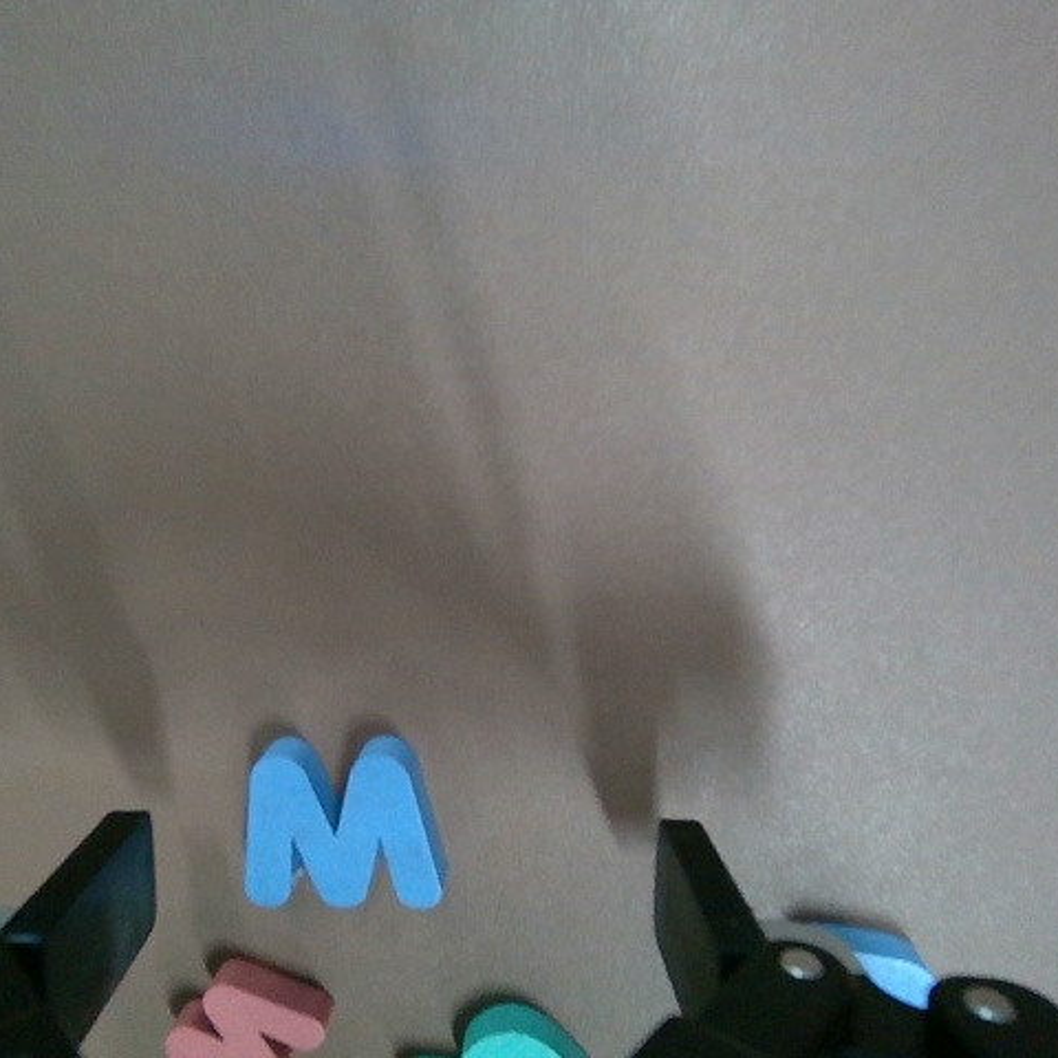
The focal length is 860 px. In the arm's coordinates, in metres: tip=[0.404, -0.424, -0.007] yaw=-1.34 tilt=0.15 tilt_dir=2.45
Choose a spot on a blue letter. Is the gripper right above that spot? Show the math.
Blue letter: at (300, 827)
Spot straight below the gripper: (407, 861)
Gap right in the picture ≈ -0.020 m
Gap up in the picture ≈ 0.008 m
Picture right, in the arm's axes = (cos(yaw), sin(yaw)) = (cos(-1.34), sin(-1.34)) = (0.229, -0.973)
Picture up, in the arm's axes = (-sin(yaw), cos(yaw)) = (0.973, 0.229)
Move = gap right × picture right + gap up × picture up = -0.020 × (0.229, -0.973) + 0.008 × (0.973, 0.229) = (0.003, 0.021) m
Target = tip + move = (0.404, -0.424) + (0.003, 0.021) = (0.407, -0.403) m
Distance to move = √(0.003² + 0.021²) = 0.021 m
Lined up (within 0.02 m)? 0.021 ≥ 0.02, so no
